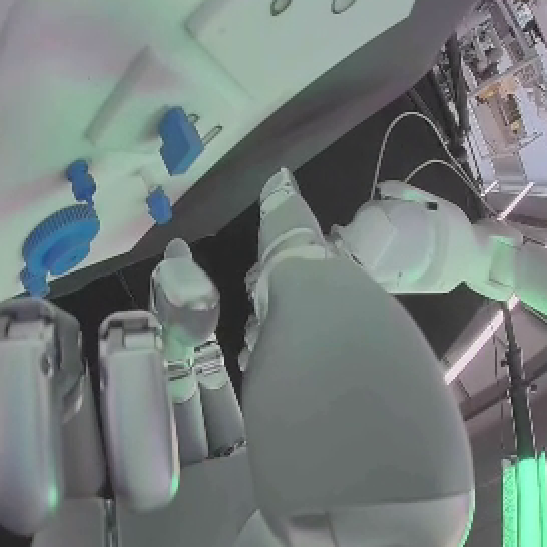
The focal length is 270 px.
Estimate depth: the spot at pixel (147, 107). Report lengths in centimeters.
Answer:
12.0 centimeters
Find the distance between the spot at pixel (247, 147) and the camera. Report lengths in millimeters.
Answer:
301 millimeters
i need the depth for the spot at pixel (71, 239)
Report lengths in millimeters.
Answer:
155 millimeters
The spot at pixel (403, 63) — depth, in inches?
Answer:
13.2 inches
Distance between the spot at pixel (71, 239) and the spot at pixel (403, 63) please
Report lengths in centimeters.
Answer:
44.5 centimeters
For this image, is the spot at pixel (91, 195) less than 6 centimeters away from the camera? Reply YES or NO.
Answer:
NO
